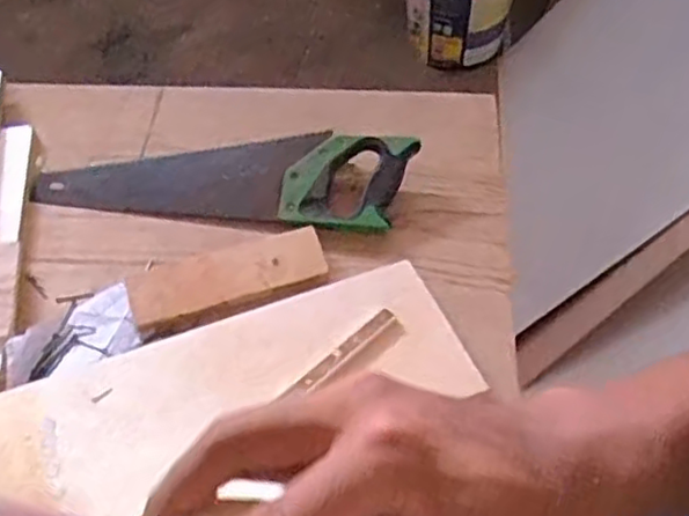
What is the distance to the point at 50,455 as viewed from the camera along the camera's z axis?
2.238 ft

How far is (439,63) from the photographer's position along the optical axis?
2221 millimetres

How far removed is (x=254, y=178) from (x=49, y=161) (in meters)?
0.27

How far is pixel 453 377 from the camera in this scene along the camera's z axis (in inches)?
29.07

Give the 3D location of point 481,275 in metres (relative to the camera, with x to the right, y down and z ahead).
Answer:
(0.143, 0.019, 0.838)

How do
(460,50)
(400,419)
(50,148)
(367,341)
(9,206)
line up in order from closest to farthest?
(400,419)
(367,341)
(9,206)
(50,148)
(460,50)

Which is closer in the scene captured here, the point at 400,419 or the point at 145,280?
the point at 400,419

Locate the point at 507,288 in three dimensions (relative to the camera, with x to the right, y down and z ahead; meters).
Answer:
(0.167, 0.031, 0.820)

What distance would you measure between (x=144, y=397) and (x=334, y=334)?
0.611 ft

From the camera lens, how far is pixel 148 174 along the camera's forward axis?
91.1 cm

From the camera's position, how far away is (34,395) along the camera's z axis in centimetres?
72.0

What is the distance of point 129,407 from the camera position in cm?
71.5

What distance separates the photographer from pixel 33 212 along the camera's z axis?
35.48 inches

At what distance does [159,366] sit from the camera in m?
0.74

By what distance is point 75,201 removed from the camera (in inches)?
35.79

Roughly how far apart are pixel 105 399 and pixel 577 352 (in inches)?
36.87

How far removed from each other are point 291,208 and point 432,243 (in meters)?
0.16

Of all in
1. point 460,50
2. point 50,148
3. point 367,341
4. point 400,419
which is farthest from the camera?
point 460,50

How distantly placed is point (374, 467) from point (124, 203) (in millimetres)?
718

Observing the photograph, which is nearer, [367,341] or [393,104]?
[367,341]

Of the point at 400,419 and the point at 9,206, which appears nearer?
the point at 400,419

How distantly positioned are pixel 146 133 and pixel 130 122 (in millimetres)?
27

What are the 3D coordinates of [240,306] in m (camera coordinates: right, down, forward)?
(-0.108, 0.050, 0.813)
